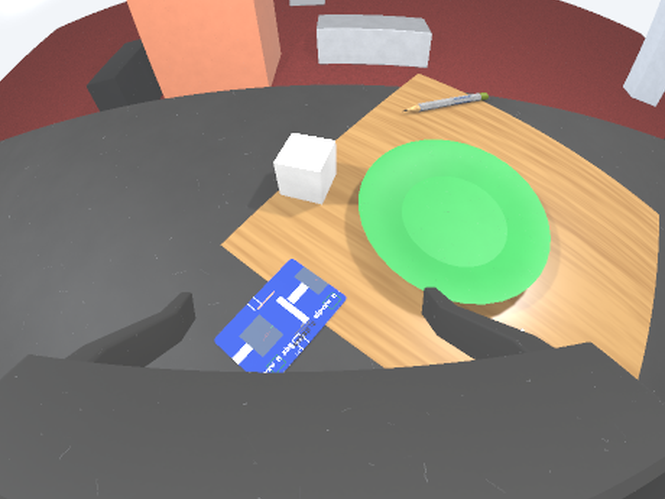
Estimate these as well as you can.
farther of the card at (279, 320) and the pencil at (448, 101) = pencil
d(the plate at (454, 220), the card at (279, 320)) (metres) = 0.162
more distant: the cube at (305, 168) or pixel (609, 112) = pixel (609, 112)
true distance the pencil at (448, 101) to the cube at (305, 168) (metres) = 0.214
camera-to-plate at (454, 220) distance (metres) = 0.277
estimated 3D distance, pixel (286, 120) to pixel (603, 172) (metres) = 0.375
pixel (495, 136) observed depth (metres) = 0.342
